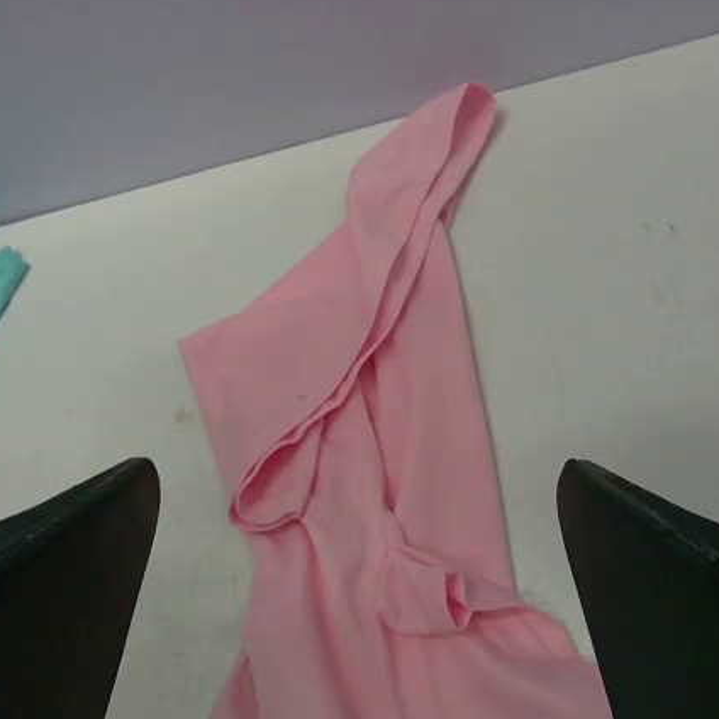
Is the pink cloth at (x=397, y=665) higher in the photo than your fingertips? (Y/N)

N.

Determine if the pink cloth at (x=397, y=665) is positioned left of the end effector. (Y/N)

N.

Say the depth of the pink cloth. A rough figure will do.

Close to 36 centimeters.

